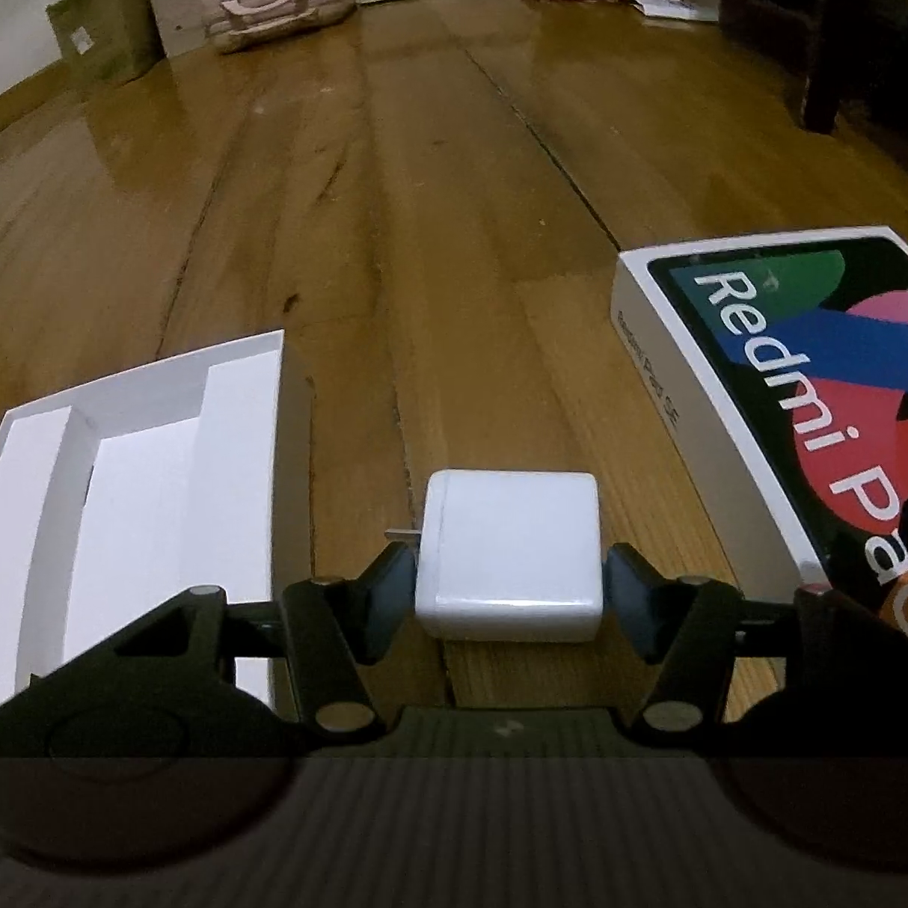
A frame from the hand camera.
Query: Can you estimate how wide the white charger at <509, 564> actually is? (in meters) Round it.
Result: My estimate is 0.05 meters.
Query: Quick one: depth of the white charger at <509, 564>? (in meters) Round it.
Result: 0.15 meters or so.
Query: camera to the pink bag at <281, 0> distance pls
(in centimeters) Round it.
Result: It's roughly 67 centimeters from the lens.
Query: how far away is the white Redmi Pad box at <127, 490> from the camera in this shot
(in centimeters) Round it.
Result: It's 21 centimeters away.
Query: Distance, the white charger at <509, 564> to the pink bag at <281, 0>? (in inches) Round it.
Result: That's roughly 38 inches.
